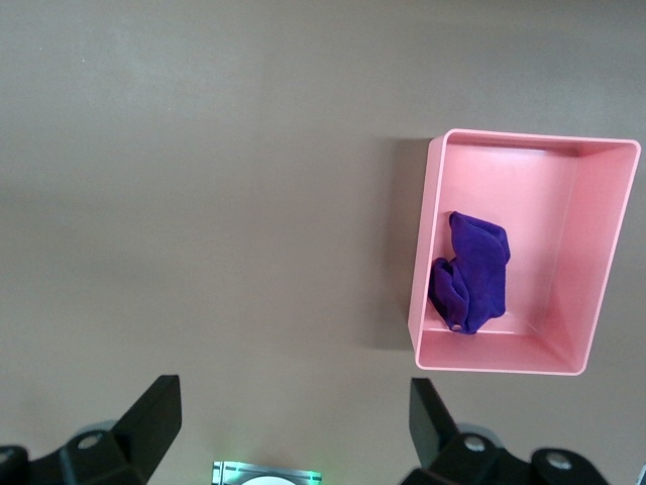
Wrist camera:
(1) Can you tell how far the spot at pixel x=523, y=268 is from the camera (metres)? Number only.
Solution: 0.611
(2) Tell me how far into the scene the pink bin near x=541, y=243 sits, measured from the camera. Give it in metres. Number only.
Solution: 0.601
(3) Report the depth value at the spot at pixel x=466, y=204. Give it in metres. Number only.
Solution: 0.585
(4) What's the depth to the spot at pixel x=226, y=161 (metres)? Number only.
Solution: 0.566
